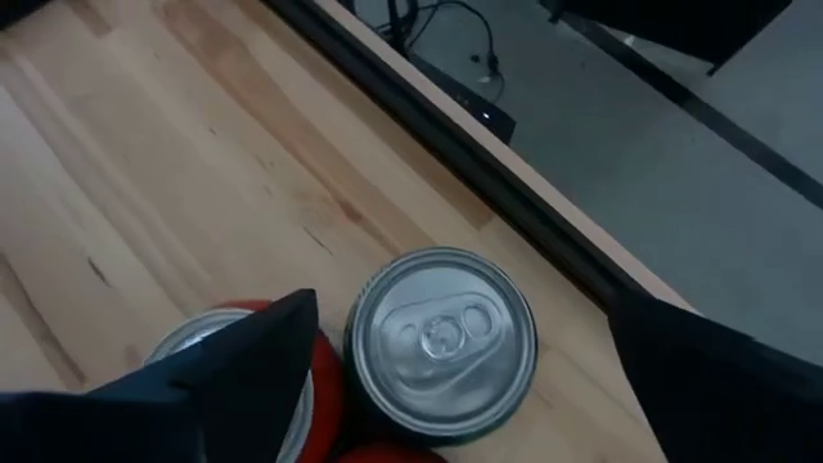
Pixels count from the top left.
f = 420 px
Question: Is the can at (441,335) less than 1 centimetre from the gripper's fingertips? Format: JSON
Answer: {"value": false}

